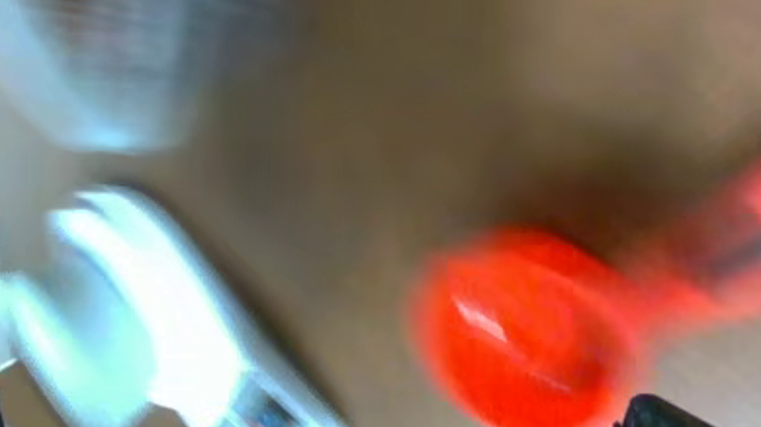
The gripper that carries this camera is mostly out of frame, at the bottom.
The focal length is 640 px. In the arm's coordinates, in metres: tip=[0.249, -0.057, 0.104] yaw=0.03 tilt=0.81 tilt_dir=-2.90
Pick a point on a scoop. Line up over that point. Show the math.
Scoop: pixel (542, 320)
Spot straight below the gripper: (642, 152)
Offset right in the picture ≈ -0.008 m
Offset up in the picture ≈ -0.052 m
Picture right, in the arm's axes = (cos(yaw), sin(yaw)) = (cos(0.03), sin(0.03)) = (1.000, 0.030)
Picture up, in the arm's axes = (-sin(yaw), cos(yaw)) = (-0.030, 1.000)
Move = offset right · picture right + offset up · picture up = -0.008 · (1.000, 0.030) + (-0.052) · (-0.030, 1.000) = (-0.006, -0.052) m
Target = tip + move = (0.249, -0.057) + (-0.006, -0.052) = (0.243, -0.109) m
Length of the move = √((-0.006)² + (-0.052)²) = 0.052 m
Lined up before moving (within 0.02 m)? 0.052 ≥ 0.02, so no
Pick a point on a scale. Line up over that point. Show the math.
Scale: pixel (137, 337)
Spot straight below the gripper: (642, 152)
Offset right in the picture ≈ -0.202 m
Offset up in the picture ≈ -0.178 m
Picture right, in the arm's axes = (cos(yaw), sin(yaw)) = (cos(0.03), sin(0.03)) = (1.000, 0.030)
Picture up, in the arm's axes = (-sin(yaw), cos(yaw)) = (-0.030, 1.000)
Move = offset right · picture right + offset up · picture up = -0.202 · (1.000, 0.030) + (-0.178) · (-0.030, 1.000) = (-0.197, -0.184) m
Target = tip + move = (0.249, -0.057) + (-0.197, -0.184) = (0.052, -0.241) m
Length of the move = √((-0.197)² + (-0.184)²) = 0.270 m
Lined up before moving (within 0.02 m)? 0.270 ≥ 0.02, so no
